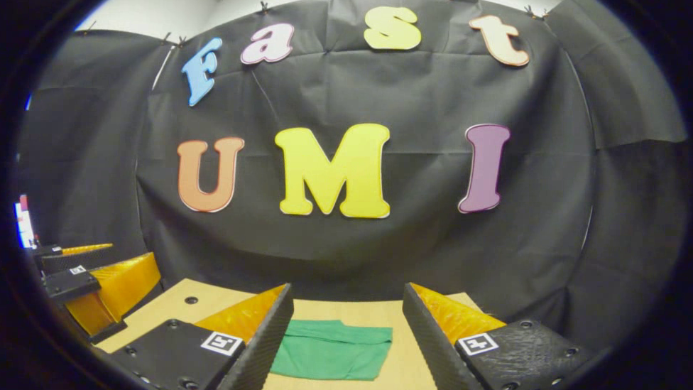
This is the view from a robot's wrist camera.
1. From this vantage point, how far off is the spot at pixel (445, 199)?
24.8 in.
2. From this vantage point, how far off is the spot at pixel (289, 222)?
28.1 in.
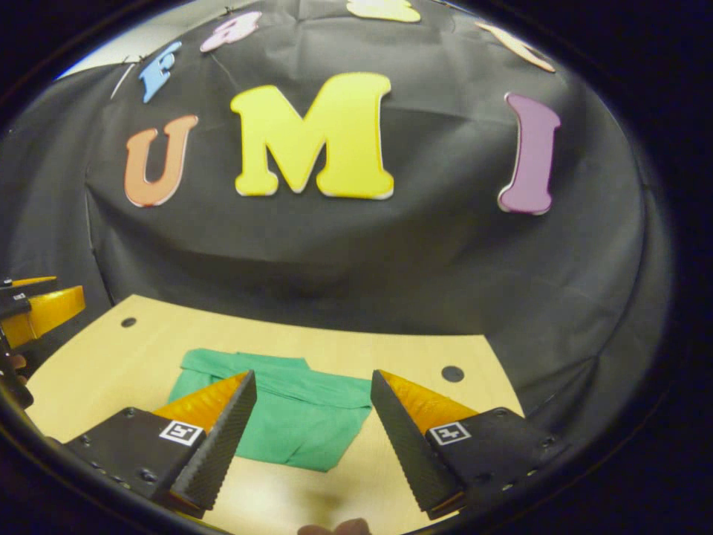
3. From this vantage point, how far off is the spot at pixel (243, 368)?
15.1 in.
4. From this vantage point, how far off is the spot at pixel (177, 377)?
12.5 in.
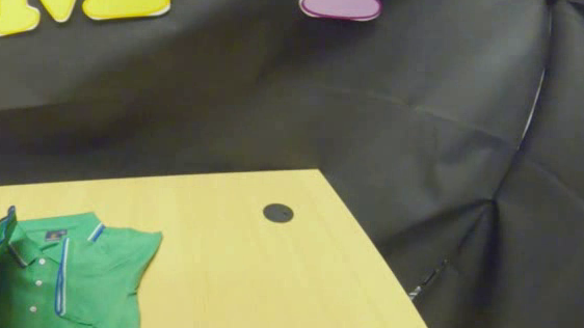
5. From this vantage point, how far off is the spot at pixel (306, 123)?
26.3 in.
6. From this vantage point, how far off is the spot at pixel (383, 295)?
17.3 in.
